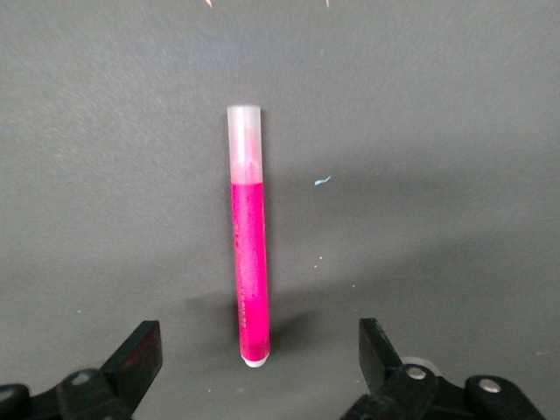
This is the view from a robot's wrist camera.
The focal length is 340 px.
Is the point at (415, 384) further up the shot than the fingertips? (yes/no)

No.

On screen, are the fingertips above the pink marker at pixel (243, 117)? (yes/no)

No.

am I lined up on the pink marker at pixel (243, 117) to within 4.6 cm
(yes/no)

No.

